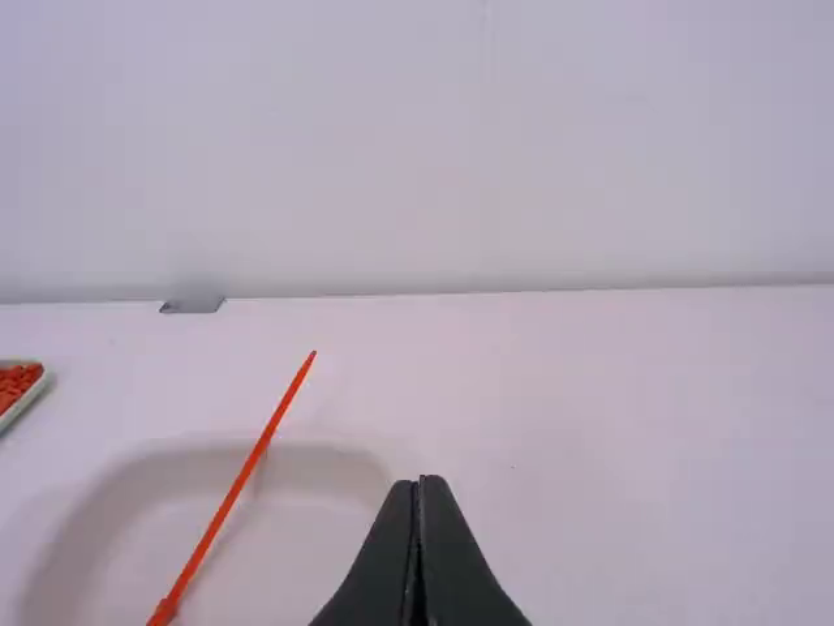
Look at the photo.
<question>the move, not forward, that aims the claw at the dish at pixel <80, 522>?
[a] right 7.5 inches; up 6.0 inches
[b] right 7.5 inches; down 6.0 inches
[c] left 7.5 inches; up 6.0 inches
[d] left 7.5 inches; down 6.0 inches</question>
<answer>d</answer>
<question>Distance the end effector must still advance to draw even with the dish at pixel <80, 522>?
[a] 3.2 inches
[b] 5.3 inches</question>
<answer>b</answer>
